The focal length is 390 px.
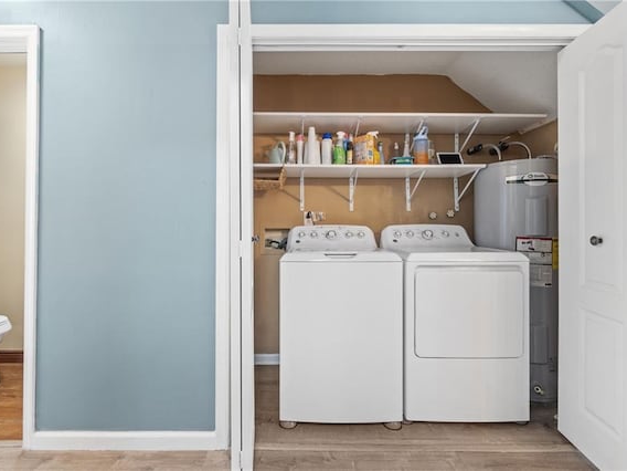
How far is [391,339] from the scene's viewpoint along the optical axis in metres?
1.95

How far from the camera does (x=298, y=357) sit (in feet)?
6.32

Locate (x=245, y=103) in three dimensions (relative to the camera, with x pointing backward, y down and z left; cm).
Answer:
(-133, -45, 23)

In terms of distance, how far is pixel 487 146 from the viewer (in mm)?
2787

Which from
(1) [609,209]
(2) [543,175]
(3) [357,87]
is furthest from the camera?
(3) [357,87]

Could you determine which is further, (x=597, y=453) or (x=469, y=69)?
(x=469, y=69)

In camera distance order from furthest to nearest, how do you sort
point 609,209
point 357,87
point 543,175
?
point 357,87 > point 543,175 > point 609,209

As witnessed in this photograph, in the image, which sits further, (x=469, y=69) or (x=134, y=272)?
(x=469, y=69)

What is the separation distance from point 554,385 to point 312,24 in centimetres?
235

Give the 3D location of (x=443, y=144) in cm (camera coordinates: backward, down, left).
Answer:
(-290, -67, -96)

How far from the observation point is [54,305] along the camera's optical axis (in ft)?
5.65

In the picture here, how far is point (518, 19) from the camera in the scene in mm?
1756

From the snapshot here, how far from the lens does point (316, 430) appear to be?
6.35 ft

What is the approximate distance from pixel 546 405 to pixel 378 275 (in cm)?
132

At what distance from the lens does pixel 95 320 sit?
1729 millimetres

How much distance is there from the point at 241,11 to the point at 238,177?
1.69 ft

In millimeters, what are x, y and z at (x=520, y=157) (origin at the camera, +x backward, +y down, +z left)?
(-2872, -567, -1504)

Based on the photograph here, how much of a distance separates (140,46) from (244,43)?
0.74 meters

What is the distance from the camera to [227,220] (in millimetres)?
1743

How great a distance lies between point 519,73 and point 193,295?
87.0 inches

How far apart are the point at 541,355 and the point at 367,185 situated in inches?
60.4

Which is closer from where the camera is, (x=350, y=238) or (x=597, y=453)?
(x=597, y=453)

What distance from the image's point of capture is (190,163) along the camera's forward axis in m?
1.74
